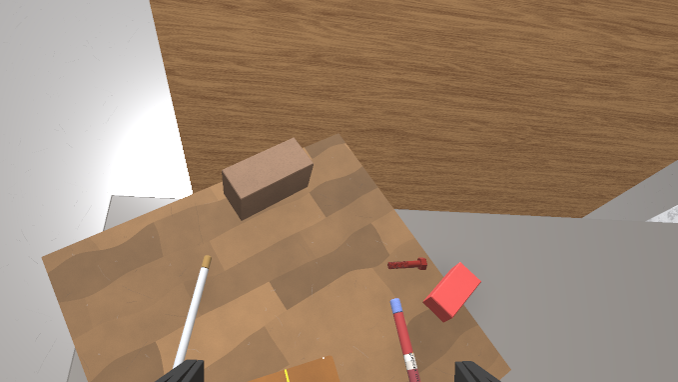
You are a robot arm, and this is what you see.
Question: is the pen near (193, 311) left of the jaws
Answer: yes

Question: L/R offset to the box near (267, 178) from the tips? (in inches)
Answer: left 2.6 in

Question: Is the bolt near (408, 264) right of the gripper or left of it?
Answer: right

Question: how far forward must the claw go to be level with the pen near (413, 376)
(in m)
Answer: 0.256 m

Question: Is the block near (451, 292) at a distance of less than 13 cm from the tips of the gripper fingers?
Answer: no

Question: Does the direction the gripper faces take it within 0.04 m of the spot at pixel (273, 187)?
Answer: no

